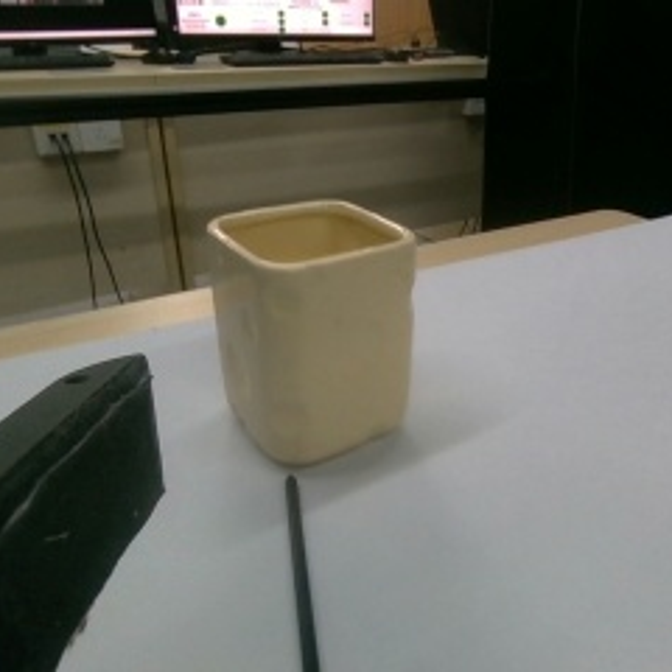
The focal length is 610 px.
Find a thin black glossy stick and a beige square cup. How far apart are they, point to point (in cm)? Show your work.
Thin black glossy stick: at (306, 631), depth ≈ 22.0 cm
Beige square cup: at (287, 315), depth ≈ 25.3 cm
Offset across the image ≈ 11.7 cm
Depth offset = 25.3 - 22.0 = 3.3 cm
Straight-line distance = sqrt(offset across the image^2 + depth offset^2) = sqrt(11.7^2 + 3.3^2) = 12.2 cm
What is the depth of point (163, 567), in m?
0.246
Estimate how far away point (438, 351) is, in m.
0.406
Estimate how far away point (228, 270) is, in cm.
27.2
